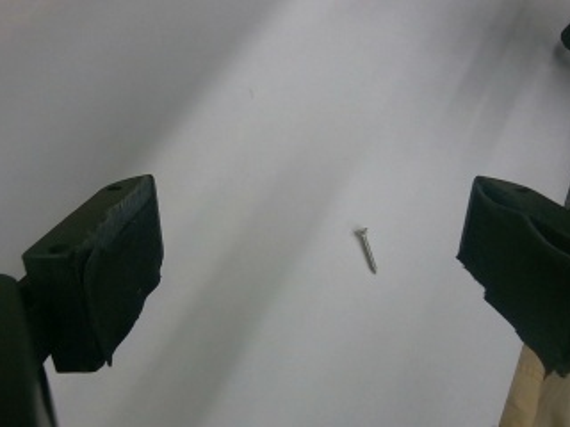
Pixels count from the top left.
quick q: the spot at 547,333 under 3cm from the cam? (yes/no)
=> no
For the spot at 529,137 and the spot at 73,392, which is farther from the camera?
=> the spot at 529,137
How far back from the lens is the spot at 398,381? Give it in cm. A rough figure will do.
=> 19cm
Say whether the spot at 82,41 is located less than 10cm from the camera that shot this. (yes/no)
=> no
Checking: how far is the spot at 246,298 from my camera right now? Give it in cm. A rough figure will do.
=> 19cm
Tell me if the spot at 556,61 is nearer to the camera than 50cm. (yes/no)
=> yes
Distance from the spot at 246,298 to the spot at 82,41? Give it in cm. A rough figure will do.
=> 16cm
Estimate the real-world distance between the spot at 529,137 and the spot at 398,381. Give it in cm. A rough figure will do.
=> 18cm
